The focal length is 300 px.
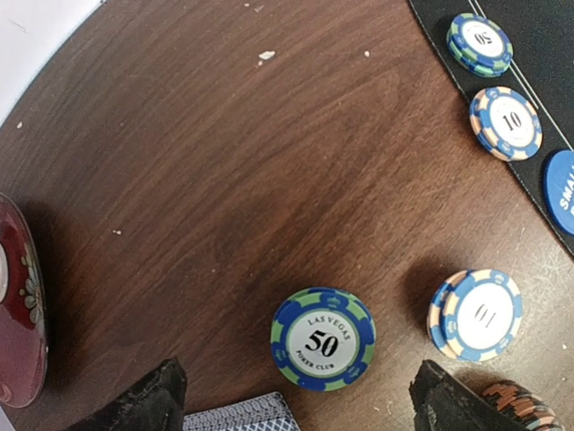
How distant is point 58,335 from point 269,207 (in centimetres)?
16.2

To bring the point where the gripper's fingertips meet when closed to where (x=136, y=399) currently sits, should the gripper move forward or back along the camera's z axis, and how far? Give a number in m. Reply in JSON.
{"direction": "back", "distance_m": 0.028}

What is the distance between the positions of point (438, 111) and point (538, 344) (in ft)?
0.448

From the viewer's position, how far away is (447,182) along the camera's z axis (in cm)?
13.2

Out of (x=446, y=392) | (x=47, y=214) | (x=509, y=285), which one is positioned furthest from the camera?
(x=47, y=214)

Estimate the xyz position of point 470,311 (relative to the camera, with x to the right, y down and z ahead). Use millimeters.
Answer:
(72, 35, 106)

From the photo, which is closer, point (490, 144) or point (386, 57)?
point (490, 144)

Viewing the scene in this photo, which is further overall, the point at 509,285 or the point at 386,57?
the point at 386,57

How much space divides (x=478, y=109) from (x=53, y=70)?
0.993ft

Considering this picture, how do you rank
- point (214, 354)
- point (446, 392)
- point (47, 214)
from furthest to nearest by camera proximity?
1. point (47, 214)
2. point (214, 354)
3. point (446, 392)

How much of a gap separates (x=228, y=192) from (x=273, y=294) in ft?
0.173

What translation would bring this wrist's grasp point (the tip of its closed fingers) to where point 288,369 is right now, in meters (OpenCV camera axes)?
(-0.004, 0.003, 0.015)

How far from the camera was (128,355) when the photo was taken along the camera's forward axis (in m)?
0.139

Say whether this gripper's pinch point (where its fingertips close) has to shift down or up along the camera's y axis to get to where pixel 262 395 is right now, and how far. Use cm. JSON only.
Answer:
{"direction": "down", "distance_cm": 2.9}

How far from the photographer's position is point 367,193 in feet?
0.446

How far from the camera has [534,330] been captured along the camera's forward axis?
119mm

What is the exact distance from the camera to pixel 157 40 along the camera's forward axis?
0.160 meters

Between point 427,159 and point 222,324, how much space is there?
0.126 m

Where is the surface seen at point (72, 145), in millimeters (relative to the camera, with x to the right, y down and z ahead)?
(-148, -52, 158)

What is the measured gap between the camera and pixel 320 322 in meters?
0.109

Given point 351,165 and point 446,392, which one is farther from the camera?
point 351,165

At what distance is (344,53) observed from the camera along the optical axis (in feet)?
0.475

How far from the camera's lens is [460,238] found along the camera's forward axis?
0.423ft

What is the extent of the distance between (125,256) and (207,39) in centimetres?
13.5

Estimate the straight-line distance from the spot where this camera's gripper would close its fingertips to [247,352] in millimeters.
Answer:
48

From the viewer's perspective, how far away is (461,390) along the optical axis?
0.222ft

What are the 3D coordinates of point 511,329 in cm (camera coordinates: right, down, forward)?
(9.4, 4.6, 10.3)
